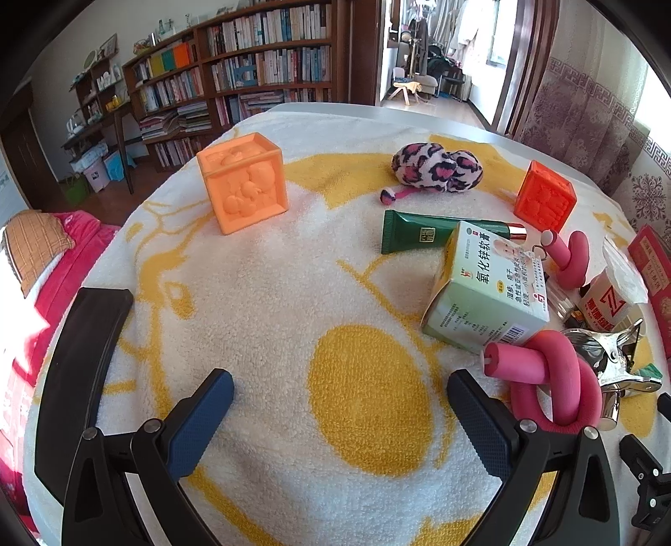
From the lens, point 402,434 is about 3.9 inches away.
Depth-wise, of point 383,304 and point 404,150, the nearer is point 383,304.
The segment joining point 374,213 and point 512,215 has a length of 5.6 inches.
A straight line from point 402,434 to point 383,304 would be 2.7 inches long.
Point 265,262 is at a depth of 6.1 inches.
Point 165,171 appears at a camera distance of 62.8 inches.
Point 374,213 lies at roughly 7.3 inches from the camera.
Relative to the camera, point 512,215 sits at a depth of 7.9 inches.
